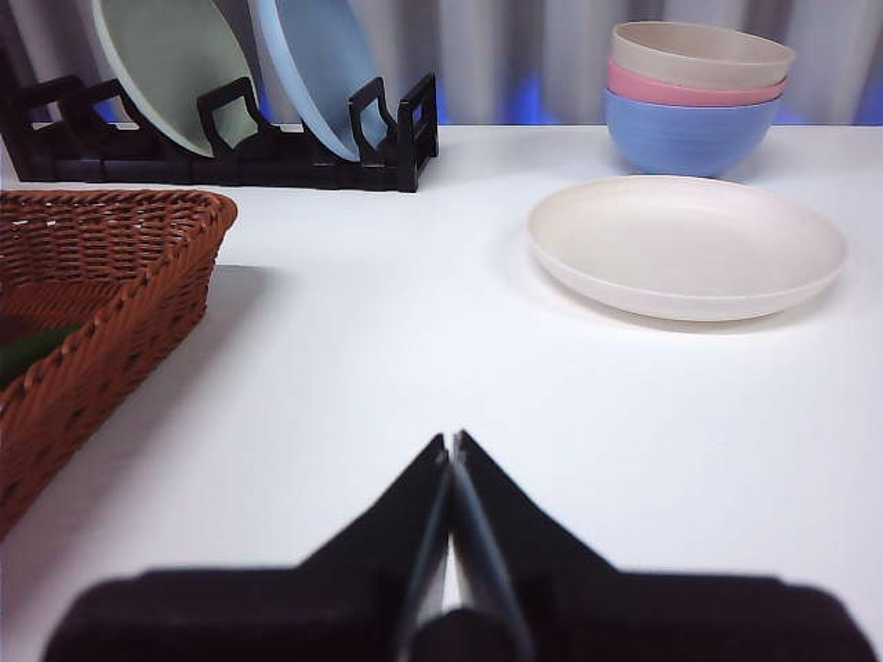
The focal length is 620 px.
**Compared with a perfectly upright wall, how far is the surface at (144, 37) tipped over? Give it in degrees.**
14

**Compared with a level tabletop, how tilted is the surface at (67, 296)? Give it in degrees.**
9

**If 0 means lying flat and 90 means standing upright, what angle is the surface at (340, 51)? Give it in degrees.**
70

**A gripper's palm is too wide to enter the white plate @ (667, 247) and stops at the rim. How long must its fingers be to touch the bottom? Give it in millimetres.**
24

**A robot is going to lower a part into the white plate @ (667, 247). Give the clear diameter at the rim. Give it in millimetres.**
185

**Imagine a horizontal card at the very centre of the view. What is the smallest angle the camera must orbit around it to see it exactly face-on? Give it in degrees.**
57

